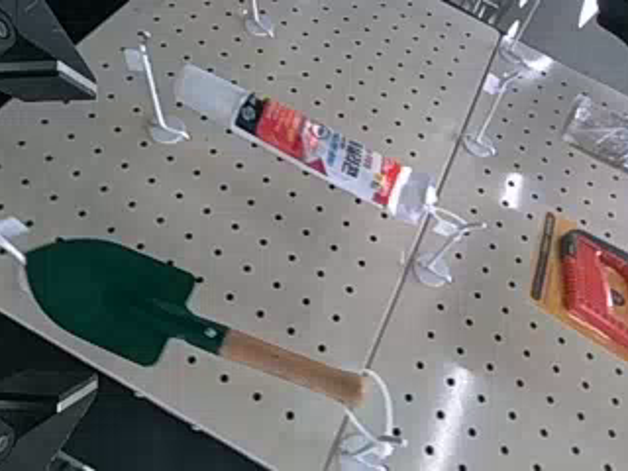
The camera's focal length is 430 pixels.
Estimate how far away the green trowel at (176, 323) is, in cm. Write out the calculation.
True size ≈ 21.4 cm
Endpoints: (28, 260), (360, 402)
Size in the image = sqrt((360 - 28)^2 + (402 - 260)^2) = 361 px
Depth = focal length * true size / size in the image = 430 * 21.4 / 361 = 25.5 cm
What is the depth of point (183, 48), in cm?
45.8
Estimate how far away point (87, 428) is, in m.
0.326
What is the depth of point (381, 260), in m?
0.396
